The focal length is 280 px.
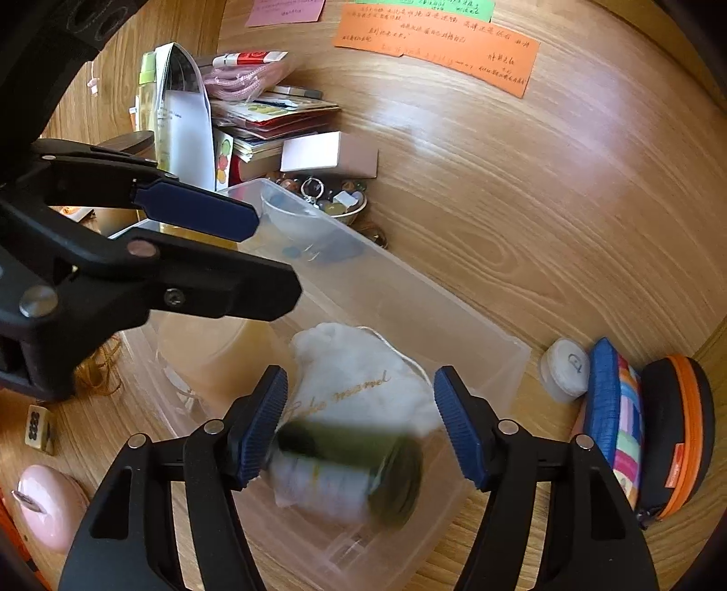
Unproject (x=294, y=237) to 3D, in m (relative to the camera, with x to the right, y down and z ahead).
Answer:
(-0.058, -0.058, 0.243)

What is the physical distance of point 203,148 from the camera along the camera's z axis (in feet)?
0.748

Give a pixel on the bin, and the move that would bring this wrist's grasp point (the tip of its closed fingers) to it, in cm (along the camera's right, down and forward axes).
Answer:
(500, 346), offset (8.5, -1.0, 2.5)

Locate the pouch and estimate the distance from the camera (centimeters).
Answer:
(358, 364), 15.2 centimeters

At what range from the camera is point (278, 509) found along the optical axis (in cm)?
12.4

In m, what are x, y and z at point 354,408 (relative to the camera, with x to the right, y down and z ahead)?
(-0.002, 0.053, 0.135)

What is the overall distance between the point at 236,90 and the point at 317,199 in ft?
0.507

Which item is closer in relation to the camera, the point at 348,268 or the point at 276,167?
the point at 348,268

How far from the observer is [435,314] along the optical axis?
178 millimetres

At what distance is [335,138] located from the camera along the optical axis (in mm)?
212

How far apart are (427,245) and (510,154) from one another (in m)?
0.132

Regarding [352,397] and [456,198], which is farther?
[456,198]

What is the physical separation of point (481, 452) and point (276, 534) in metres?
0.130

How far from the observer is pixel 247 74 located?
195 mm

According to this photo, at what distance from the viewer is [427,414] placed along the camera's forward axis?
0.144 meters

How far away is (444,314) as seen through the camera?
6.83 inches

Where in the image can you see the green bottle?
[350,478]

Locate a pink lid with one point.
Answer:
(45, 504)

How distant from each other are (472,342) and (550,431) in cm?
13.8

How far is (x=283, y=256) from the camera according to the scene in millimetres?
267

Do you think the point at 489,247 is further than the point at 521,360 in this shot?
Yes
